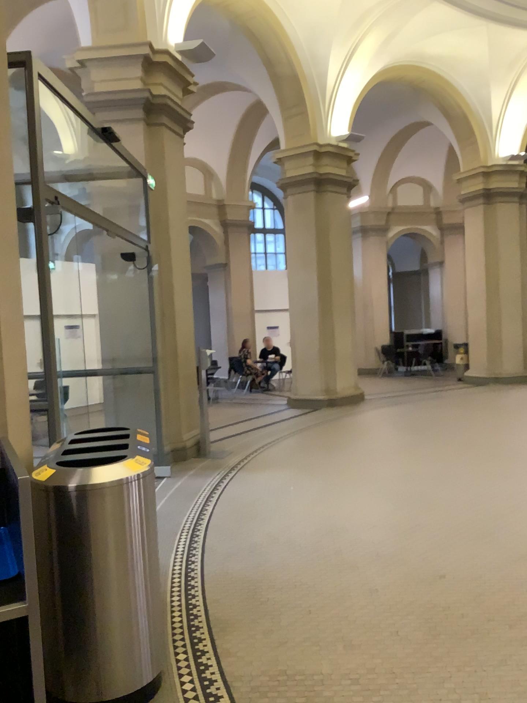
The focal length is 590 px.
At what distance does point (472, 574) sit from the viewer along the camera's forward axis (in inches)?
138

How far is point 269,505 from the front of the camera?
4.95 m

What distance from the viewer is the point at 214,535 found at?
4348 mm

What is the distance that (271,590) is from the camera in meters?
3.42

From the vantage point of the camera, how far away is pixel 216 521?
463 cm

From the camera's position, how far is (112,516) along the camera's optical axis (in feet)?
7.76

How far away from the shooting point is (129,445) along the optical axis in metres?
3.11

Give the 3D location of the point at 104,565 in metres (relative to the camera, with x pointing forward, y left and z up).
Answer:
(2.34, 0.64, -0.86)

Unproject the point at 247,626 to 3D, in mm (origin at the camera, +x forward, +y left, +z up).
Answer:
(3029, 90, -1424)

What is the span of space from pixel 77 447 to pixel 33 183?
1.38 m

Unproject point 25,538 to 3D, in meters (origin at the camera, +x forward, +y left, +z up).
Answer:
(1.66, 0.68, -0.53)

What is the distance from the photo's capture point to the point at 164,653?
2543 mm

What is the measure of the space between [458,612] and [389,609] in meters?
0.35

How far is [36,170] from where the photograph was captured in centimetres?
306

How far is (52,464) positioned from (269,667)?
1.34 meters

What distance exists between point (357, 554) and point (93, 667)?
2.01 meters
